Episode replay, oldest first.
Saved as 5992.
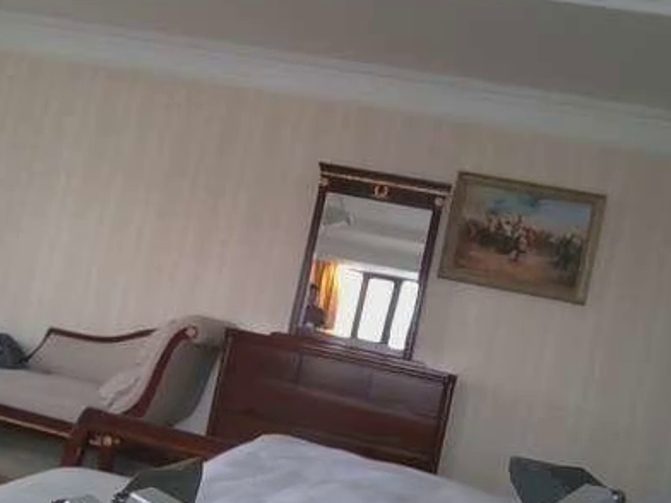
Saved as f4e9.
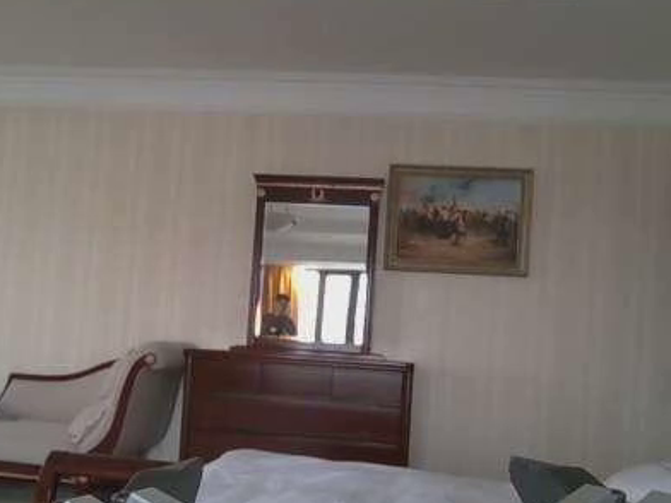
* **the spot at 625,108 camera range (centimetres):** 370
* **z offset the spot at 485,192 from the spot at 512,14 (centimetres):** 63
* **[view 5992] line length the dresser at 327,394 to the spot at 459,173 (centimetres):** 138
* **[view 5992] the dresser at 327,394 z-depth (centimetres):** 312
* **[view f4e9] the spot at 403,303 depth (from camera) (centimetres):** 364
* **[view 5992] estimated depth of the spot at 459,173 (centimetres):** 364
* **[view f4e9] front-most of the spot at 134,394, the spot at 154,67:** spot at 134,394
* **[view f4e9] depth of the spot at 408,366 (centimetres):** 317
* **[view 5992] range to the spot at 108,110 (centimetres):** 392
